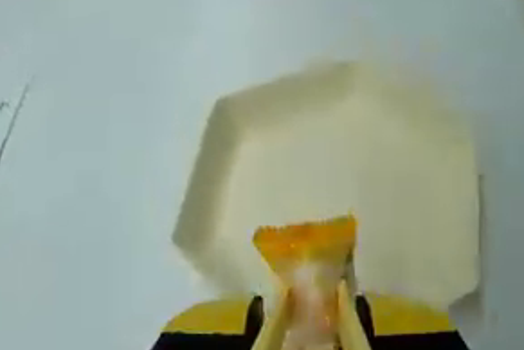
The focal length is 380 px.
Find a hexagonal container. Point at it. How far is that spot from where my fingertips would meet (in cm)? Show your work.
Where the fingertips would meet: at (297, 280), depth ≈ 12.4 cm
Hexagonal container: at (420, 156), depth ≈ 28.4 cm
Forward = object depth - fingertip depth = 28.4 - 12.4 = 16.0 cm
Right of the fingertips ≈ 9.1 cm
Down from the fingertips ≈ -3.3 cm
Total distance = √(forward² + right² + down²) = √(16.0² + 9.1² + (-3.3)²) = 18.7 cm
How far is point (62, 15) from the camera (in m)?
0.41
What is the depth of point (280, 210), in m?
0.27
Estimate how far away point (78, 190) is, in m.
0.28
